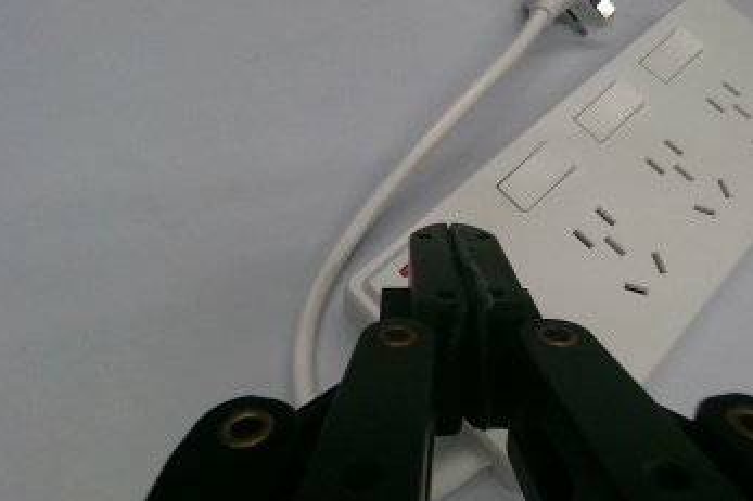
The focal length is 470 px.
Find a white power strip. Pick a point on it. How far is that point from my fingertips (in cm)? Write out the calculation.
Where the fingertips would meet: at (459, 287), depth: about 11.2 cm
White power strip: at (628, 198), depth: about 16.4 cm
Forward = object depth - fingertip depth = 16.4 - 11.2 = 5.2 cm
Right of the fingertips: about 6.4 cm
Down from the fingertips: about -2.8 cm
Straight-line distance = sqrt(forward^2 + right^2 + down^2) = sqrt(5.2^2 + 6.4^2 + (-2.8)^2) = 8.7 cm
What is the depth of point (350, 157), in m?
0.187
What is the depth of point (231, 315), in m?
0.160
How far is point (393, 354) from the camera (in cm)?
7.0
